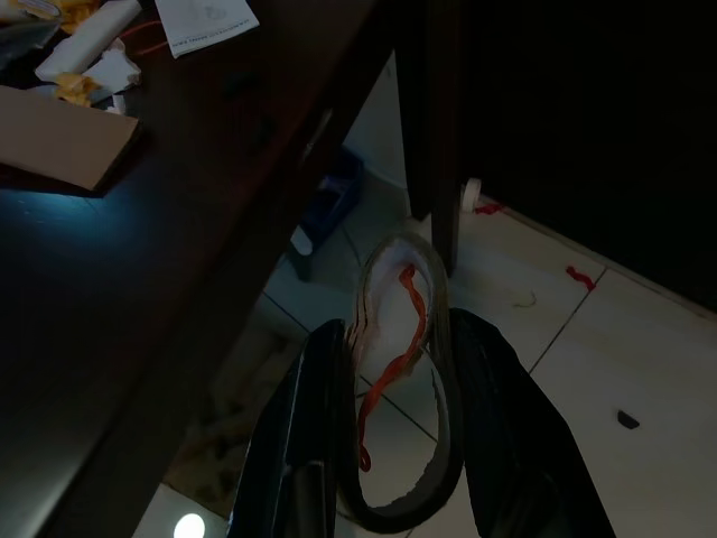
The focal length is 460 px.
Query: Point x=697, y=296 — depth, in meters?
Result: 0.765 meters from the camera.
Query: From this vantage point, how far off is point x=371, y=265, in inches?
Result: About 4.7 inches from the camera.
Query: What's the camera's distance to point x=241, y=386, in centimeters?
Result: 96.6 centimeters.
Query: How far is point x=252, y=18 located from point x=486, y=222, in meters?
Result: About 0.862 meters.
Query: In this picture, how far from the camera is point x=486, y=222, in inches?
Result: It's 42.5 inches away.
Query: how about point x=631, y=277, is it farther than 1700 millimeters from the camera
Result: no
